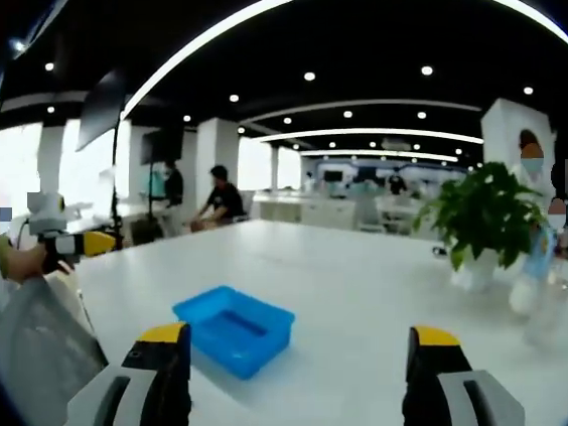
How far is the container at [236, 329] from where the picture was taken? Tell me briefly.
Approximately 0.310 m.
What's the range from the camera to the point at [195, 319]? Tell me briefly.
Around 0.319 m.
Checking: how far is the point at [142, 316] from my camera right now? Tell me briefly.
The camera is 0.307 m from the point at [142, 316].
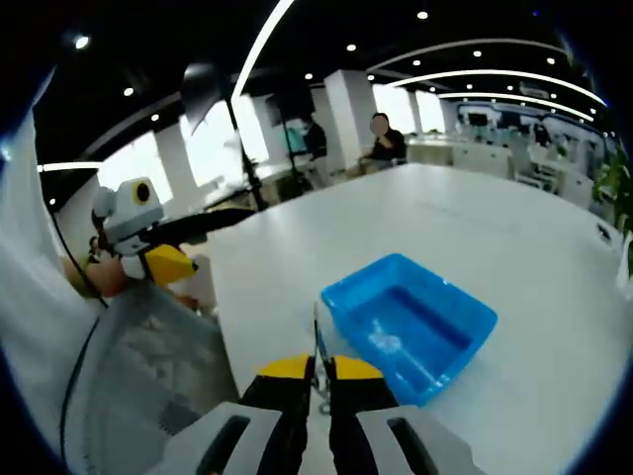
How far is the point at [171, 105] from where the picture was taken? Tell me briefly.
Approximately 2.428 m.
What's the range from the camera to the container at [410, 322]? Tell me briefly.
Around 0.228 m.
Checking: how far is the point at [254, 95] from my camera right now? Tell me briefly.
The camera is 3.116 m from the point at [254, 95].
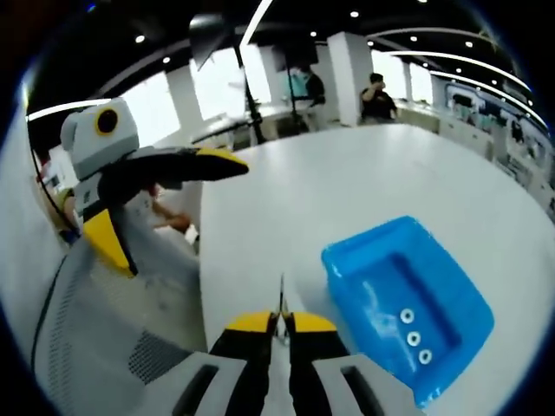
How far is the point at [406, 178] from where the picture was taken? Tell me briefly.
Approximately 0.336 m.
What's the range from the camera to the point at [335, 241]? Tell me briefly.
Around 0.241 m.
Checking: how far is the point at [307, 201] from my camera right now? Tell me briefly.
The camera is 0.324 m from the point at [307, 201].
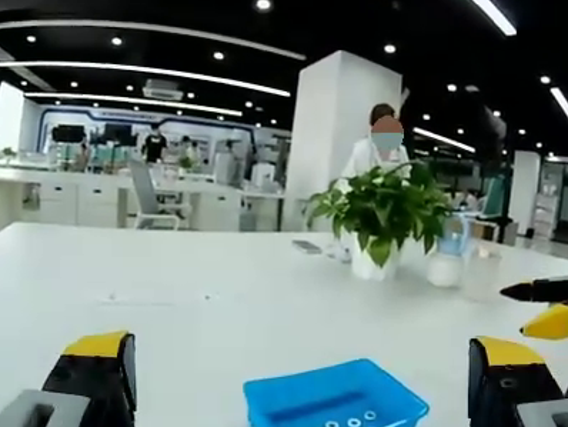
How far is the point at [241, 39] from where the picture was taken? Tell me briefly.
Approximately 3.177 m.
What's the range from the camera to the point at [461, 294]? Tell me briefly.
Around 0.680 m.
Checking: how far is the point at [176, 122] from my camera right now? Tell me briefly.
The camera is 4.733 m from the point at [176, 122].
